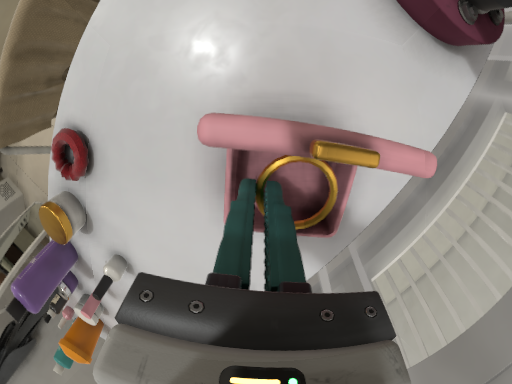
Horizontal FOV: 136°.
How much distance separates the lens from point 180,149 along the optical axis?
0.638 ft

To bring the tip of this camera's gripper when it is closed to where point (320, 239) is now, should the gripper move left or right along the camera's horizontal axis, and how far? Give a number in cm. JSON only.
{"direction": "right", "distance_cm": 7.0}

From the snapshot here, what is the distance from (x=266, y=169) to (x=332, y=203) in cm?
6.1

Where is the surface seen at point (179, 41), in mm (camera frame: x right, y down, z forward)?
(-67, -132, 149)

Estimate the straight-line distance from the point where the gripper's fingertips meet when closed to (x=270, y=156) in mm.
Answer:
38

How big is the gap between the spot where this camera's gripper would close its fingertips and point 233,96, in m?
0.083

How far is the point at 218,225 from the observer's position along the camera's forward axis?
231 millimetres

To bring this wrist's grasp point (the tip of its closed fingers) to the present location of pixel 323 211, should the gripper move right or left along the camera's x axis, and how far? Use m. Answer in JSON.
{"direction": "right", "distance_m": 0.052}

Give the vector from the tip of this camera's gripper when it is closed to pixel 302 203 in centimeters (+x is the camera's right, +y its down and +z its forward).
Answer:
(4.3, 1.3, 4.2)

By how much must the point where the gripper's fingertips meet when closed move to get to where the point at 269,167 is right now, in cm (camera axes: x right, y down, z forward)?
(0.6, -1.6, -1.3)

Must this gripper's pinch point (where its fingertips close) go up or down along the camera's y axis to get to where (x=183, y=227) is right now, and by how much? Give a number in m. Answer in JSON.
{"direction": "down", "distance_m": 0.042}

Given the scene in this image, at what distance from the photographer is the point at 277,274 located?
8.0cm

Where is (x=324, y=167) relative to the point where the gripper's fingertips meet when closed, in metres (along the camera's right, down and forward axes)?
(0.047, -0.016, -0.015)

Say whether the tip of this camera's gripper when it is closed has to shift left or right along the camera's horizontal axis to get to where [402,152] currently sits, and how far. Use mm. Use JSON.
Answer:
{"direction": "right", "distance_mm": 52}

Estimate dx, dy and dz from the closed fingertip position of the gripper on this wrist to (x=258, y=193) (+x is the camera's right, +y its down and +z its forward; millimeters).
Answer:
(-1, 3, -4)

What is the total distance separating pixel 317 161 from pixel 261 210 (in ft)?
0.190

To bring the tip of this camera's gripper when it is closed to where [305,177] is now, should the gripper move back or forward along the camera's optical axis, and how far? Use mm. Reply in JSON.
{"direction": "forward", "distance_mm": 30}

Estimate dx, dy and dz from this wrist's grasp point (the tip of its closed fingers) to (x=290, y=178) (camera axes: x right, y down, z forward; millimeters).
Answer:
(29, -11, 31)

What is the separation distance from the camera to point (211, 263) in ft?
0.846

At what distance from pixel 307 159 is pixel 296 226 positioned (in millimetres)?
58
